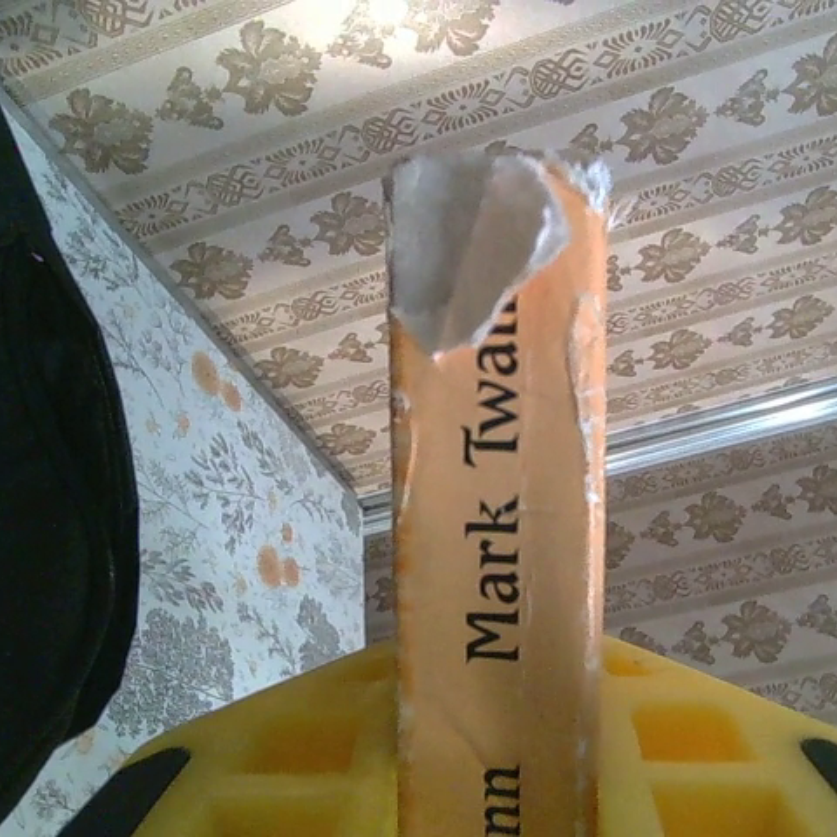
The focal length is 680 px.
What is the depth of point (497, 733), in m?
0.057
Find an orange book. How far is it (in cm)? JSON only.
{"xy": [496, 236], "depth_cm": 5.6}
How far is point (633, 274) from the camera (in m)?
0.674
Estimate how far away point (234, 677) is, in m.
0.521
